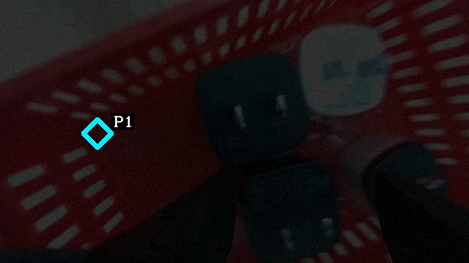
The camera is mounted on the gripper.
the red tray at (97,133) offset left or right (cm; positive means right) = -8
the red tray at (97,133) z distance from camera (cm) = 13
